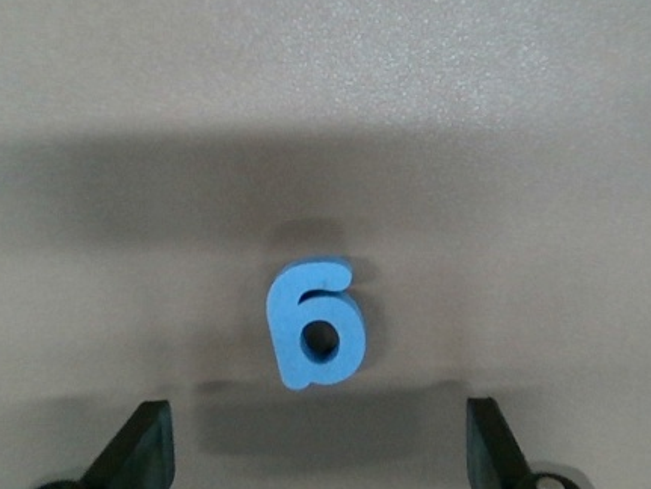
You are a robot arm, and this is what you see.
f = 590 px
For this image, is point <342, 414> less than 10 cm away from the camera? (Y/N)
N
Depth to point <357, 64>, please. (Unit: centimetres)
14.3
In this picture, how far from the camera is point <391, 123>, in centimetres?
14.6
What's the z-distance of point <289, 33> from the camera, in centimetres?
14.2
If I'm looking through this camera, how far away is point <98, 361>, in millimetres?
161
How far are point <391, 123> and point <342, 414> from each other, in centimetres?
8.0
